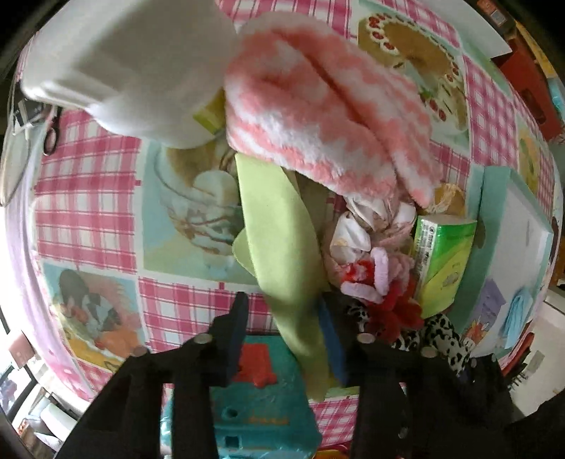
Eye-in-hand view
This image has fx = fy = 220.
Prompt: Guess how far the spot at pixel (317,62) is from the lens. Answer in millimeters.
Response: Looks like 60 millimeters.

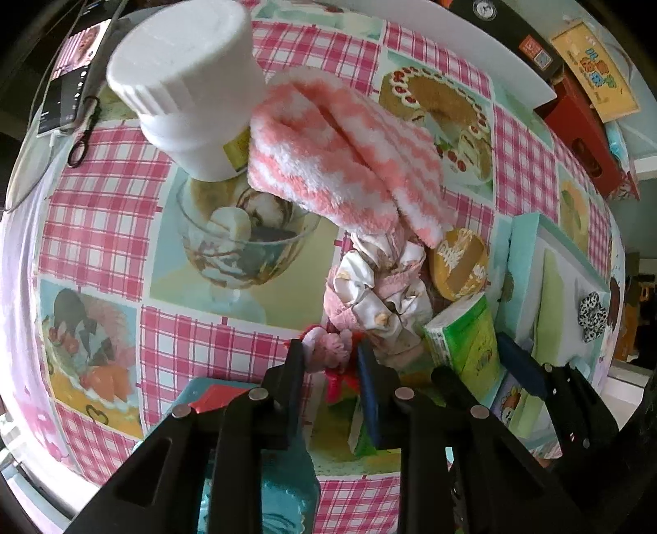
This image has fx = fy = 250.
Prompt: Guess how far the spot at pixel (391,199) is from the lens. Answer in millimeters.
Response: Looks like 122 millimeters.

